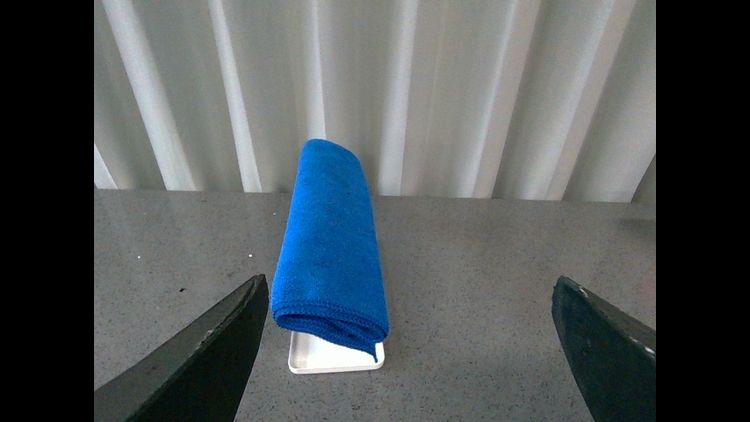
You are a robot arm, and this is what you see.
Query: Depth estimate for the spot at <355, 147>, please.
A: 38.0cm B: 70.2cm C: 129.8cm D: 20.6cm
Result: B
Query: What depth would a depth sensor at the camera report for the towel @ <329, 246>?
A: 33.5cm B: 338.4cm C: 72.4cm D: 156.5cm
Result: A
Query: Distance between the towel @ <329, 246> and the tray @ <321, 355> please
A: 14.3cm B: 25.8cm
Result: A
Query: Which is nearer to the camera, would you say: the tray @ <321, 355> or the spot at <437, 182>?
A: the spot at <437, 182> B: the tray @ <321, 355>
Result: B
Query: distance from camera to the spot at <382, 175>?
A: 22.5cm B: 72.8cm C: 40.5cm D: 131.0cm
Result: B
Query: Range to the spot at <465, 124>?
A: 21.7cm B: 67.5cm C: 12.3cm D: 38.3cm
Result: B
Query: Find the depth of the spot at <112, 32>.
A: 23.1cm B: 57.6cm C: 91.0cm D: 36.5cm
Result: B
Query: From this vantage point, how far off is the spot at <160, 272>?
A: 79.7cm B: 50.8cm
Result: B
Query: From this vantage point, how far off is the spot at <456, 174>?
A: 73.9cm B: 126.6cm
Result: A
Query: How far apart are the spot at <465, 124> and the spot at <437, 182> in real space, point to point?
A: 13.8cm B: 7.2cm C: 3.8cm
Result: A
